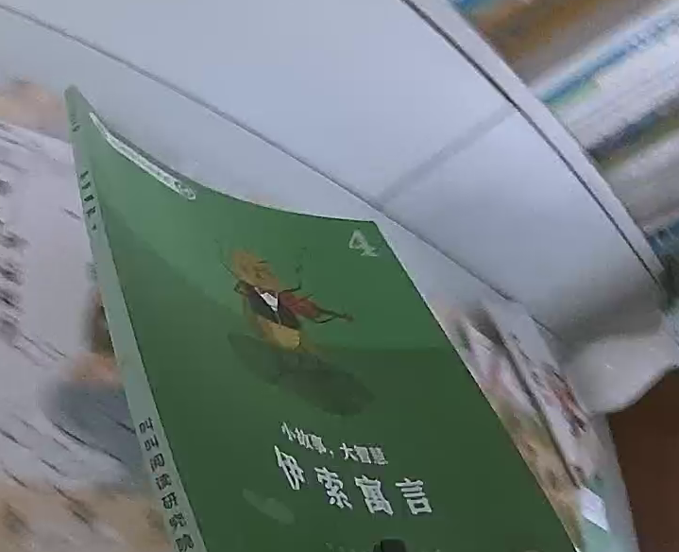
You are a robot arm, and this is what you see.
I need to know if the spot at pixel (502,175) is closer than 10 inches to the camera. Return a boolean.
False
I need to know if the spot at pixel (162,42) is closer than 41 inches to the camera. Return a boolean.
True
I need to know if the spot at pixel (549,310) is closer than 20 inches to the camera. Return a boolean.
False
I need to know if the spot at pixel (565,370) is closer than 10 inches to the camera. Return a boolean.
False
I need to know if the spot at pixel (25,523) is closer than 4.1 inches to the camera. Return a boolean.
False
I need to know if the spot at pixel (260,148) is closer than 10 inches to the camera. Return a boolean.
False
